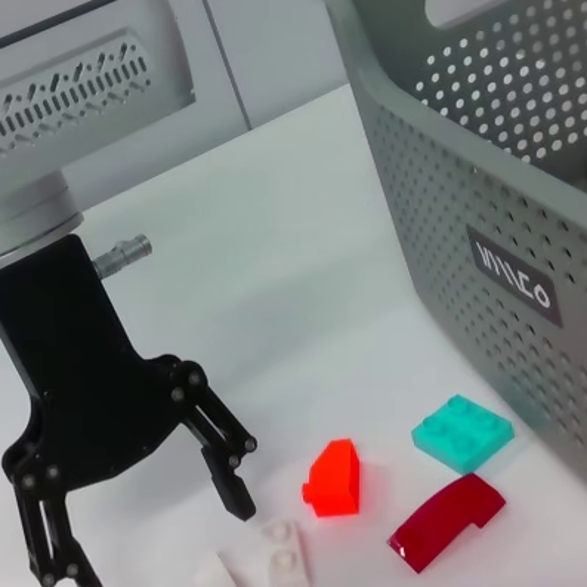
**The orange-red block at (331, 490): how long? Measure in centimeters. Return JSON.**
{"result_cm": 3.1}

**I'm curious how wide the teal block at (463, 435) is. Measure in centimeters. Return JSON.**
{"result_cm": 3.1}

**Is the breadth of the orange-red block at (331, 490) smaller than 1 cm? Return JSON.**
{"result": false}

